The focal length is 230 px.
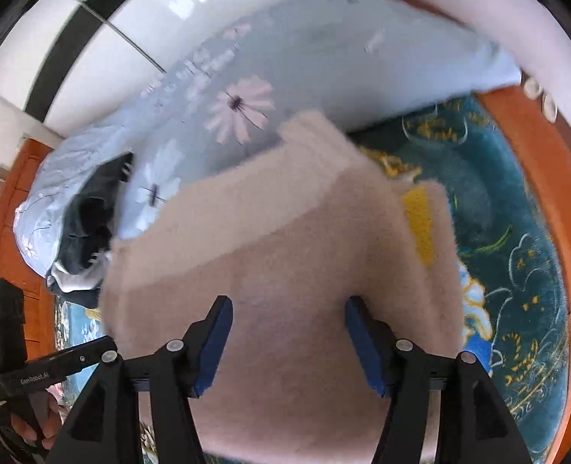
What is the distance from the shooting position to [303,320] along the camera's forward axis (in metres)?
0.123

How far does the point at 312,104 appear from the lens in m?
0.277

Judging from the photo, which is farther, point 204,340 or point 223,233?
point 223,233

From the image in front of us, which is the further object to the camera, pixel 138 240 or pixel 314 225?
pixel 138 240

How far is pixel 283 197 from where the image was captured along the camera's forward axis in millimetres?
153

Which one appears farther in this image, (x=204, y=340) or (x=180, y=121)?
(x=180, y=121)

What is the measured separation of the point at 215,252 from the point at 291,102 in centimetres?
23.6

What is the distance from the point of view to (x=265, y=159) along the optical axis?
17.1cm

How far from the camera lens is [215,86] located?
0.394 meters

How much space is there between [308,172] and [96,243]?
509mm

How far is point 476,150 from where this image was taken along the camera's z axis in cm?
20.3

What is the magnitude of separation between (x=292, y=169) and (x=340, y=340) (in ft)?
0.369

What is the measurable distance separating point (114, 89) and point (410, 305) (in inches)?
64.72

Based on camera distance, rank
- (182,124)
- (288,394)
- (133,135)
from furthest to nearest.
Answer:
1. (133,135)
2. (182,124)
3. (288,394)

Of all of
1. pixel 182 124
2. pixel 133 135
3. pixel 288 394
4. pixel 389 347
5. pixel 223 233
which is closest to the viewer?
pixel 389 347

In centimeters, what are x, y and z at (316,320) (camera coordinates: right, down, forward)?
(1.7, 4.8, 12.0)

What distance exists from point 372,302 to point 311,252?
4.5cm

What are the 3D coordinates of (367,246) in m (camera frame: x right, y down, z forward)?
(0.044, 0.007, 0.118)

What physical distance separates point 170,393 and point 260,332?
0.277 feet

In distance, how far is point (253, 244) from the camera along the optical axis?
0.503 ft

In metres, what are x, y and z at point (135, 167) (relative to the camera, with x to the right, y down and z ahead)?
(-0.366, -0.160, 0.468)

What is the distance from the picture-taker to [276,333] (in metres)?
0.126

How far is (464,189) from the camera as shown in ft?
0.667
